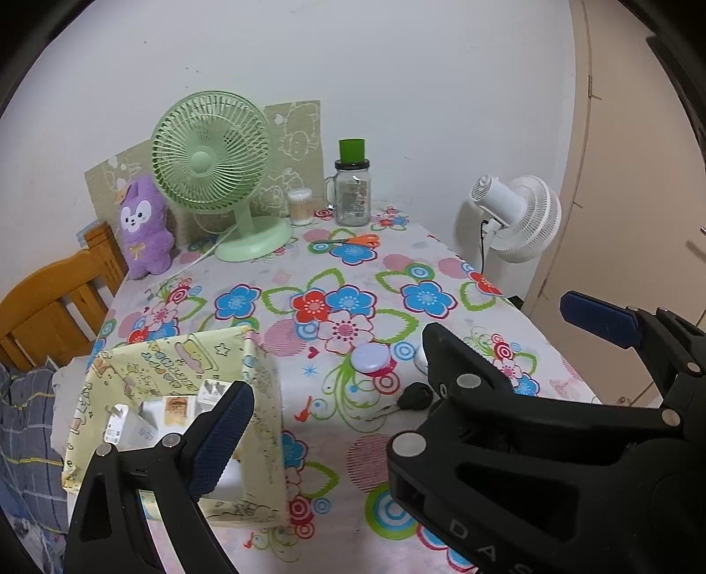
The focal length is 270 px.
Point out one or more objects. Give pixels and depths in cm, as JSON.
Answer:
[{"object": "yellow box", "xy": [260, 398], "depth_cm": 18.7}]

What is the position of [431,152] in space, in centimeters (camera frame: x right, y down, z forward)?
(21.4, -44.1, 65.4)

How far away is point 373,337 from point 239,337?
170mm

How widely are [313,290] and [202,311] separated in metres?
0.182

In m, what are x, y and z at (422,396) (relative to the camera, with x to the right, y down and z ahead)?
(0.068, 0.091, 0.265)

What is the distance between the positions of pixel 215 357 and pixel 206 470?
178 mm

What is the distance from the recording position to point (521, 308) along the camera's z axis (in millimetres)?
1327

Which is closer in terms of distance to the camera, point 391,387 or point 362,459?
point 362,459

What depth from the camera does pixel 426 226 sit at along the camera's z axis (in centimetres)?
81.6

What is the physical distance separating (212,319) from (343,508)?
312 millimetres

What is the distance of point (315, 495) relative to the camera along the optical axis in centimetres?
19.6

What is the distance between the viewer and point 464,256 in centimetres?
96.4

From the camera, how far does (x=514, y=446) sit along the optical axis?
5.3cm

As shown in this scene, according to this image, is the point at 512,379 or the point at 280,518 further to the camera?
the point at 512,379

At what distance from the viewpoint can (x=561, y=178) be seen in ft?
2.784

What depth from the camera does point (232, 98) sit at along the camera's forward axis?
10.62 inches

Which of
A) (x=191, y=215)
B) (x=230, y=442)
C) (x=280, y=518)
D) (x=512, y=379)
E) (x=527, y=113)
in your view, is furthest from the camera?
(x=527, y=113)

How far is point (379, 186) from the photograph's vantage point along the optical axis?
676 millimetres
